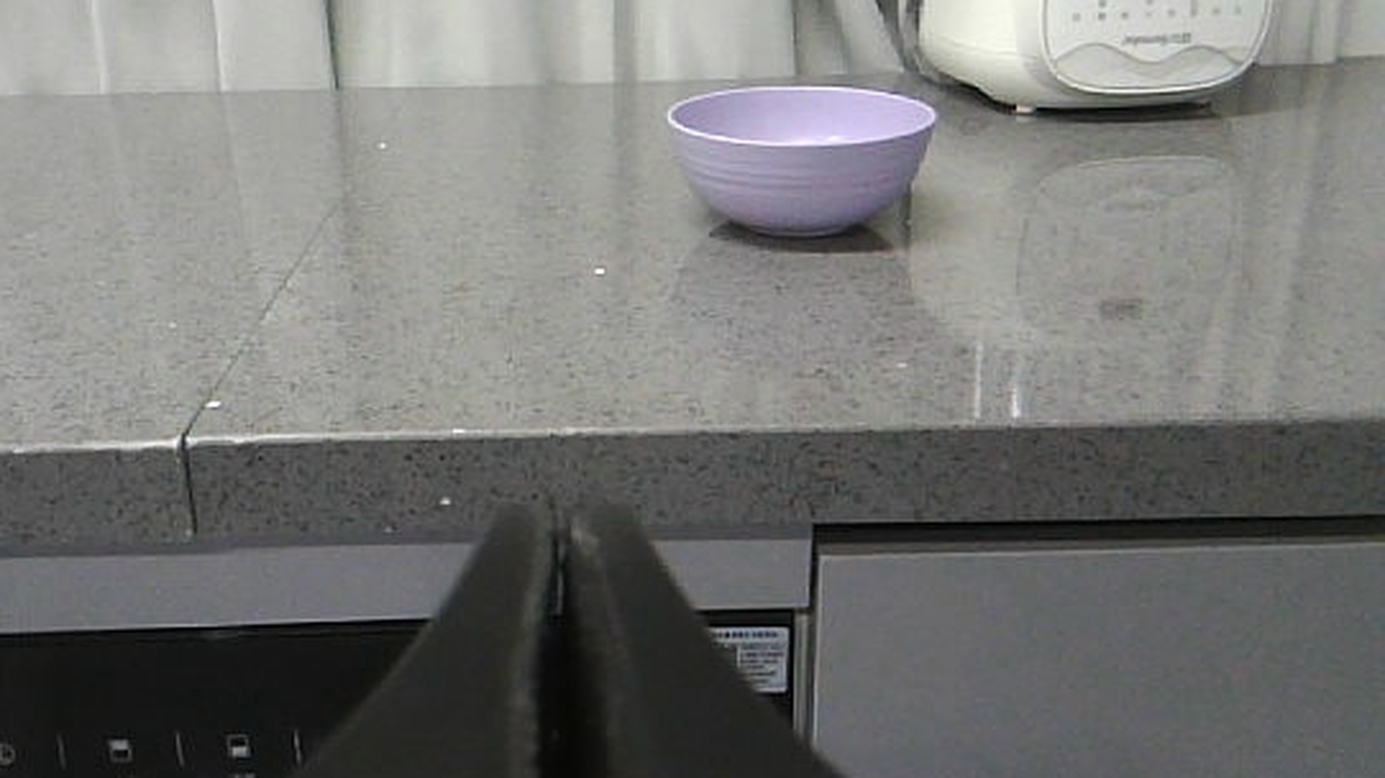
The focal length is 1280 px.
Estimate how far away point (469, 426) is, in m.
0.459
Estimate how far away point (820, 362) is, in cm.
50.4
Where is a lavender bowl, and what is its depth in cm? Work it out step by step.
Location: (784, 159)
Opposite edges: (682, 161), (920, 161)
Apparent size = 920 − 682 = 238 px
Real size ≈ 11.4 cm
Depth = focal length × real size ÷ apparent size = 1280 × 11.4 ÷ 238 = 61.3 cm
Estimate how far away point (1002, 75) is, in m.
0.884
